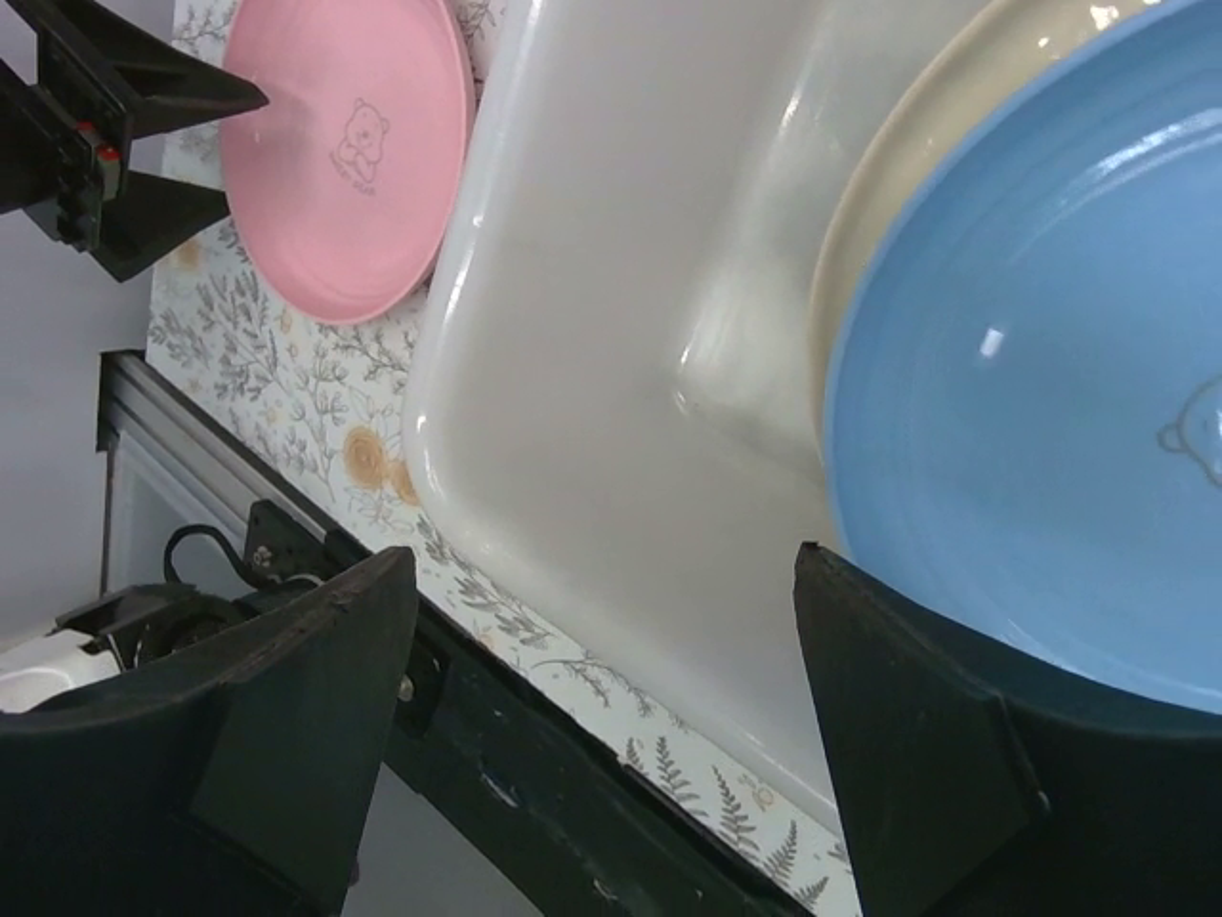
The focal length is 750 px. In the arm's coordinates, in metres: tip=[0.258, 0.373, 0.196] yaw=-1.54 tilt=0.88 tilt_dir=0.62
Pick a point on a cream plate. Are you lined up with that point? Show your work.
Cream plate: pixel (900, 170)
Where the gripper would land if lowered vertically: (862, 450)
Offset right in the image ≈ 0.028 m
Offset up in the image ≈ 0.088 m
Image right, in the arm's axes = (cos(yaw), sin(yaw)) = (cos(-1.54), sin(-1.54)) = (0.031, -1.000)
Image up, in the arm's axes = (-sin(yaw), cos(yaw)) = (1.000, 0.031)
Move = offset right * image right + offset up * image up = 0.028 * (0.031, -1.000) + 0.088 * (1.000, 0.031) = (0.089, -0.025) m
Goal = tip + move = (0.258, 0.373) + (0.089, -0.025) = (0.347, 0.348) m
Distance to move = sqrt(0.089^2 + (-0.025)^2) = 0.092 m
Lined up (within 0.02 m)? 0.092 >= 0.02, so no
